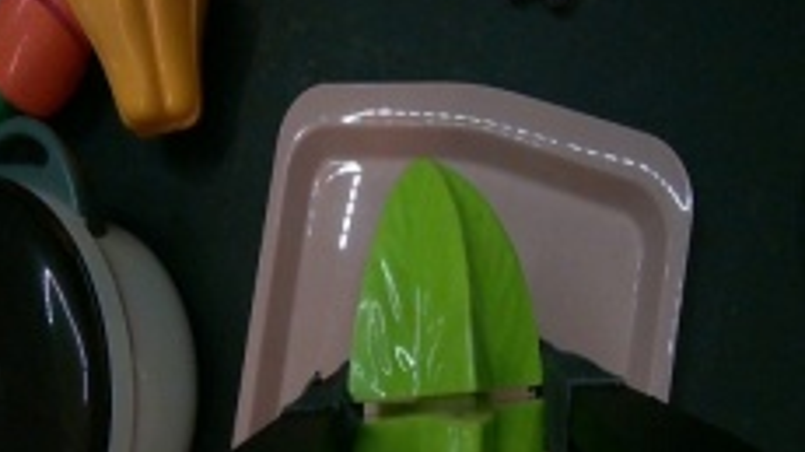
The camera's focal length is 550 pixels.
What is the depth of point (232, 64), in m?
0.237
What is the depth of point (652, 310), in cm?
18.6
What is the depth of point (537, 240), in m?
0.198
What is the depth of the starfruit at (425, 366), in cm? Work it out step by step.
True size ≈ 4.3 cm
Edge pixels: (347, 372), (539, 359)
Size in pixels = √((539 − 347)² + (372 − 359)²) = 192 px
Depth = focal length × true size / size in pixels = 550 × 4.3 / 192 = 12.3 cm
